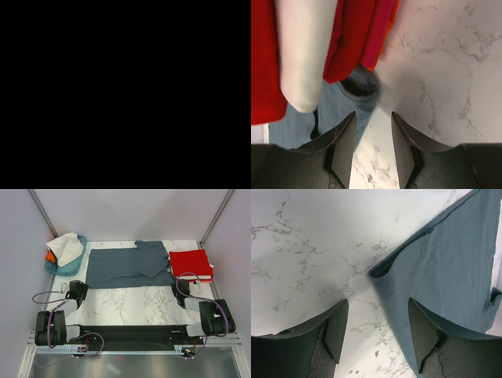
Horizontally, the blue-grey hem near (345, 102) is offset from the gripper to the left.
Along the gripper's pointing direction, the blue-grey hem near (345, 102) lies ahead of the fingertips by 27 mm.
